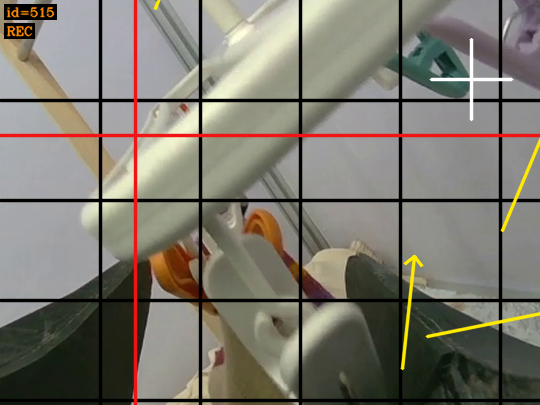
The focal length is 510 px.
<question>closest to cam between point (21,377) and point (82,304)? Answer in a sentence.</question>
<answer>Comparing point (21,377) and point (82,304), the smaller distance from the camera belongs to point (21,377).</answer>
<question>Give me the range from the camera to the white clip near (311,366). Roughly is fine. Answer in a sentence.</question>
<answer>Looking through the camera, the white clip near (311,366) is about 8 cm away.</answer>
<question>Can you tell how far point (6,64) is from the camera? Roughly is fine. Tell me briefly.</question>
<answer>In camera coordinates, point (6,64) has a depth of 72 cm.</answer>
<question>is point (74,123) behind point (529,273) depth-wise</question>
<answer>no</answer>
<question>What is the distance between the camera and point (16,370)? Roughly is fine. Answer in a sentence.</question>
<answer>From the viewpoint of this photo, point (16,370) is 7 cm away.</answer>
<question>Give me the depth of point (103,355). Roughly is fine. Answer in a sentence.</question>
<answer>The distance between the camera and point (103,355) comes out to 10 cm.</answer>
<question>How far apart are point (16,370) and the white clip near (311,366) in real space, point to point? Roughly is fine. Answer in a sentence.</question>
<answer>In the real scene, point (16,370) and the white clip near (311,366) are separated by 5 cm, point to point.</answer>
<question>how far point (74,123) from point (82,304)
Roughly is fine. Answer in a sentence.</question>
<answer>Measured point to point, point (74,123) and point (82,304) are 42 cm apart.</answer>
